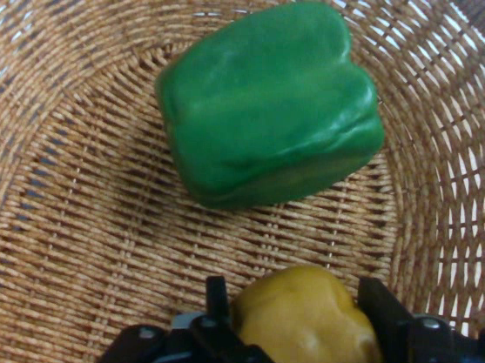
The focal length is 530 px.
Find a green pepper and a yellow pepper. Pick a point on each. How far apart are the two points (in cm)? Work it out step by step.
Green pepper: pixel (267, 104), depth ~ 18.8 cm
Yellow pepper: pixel (298, 312), depth ~ 15.2 cm
Difference in the image plane ~ 6.8 cm
Depth difference = 18.8 - 15.2 = 3.6 cm
Total distance = sqrt(difference in the image plane**2 + depth difference**2) = sqrt(6.8**2 + 3.6**2) = 7.7 cm
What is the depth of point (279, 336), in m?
0.149
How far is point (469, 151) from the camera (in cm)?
21.9
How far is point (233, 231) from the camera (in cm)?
24.3
